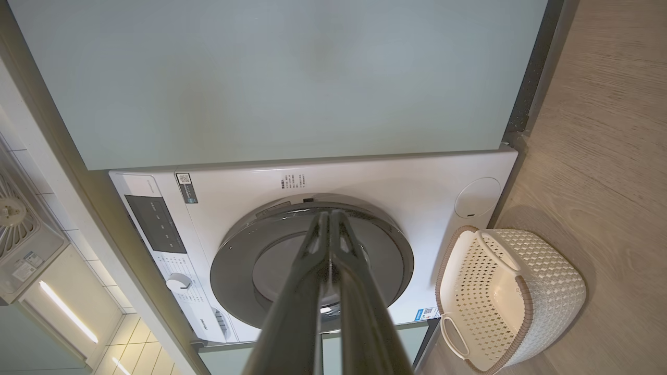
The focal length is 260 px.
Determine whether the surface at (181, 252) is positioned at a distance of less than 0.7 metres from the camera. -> yes
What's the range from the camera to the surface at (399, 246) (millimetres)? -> Close to 548 millimetres.
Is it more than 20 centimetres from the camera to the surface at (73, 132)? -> yes
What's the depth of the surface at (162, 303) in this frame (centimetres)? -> I'd estimate 62.8 centimetres.
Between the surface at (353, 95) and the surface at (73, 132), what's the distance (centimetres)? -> Roughly 45.4 centimetres in a straight line.
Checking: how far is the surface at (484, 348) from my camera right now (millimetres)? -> I'd estimate 549 millimetres.
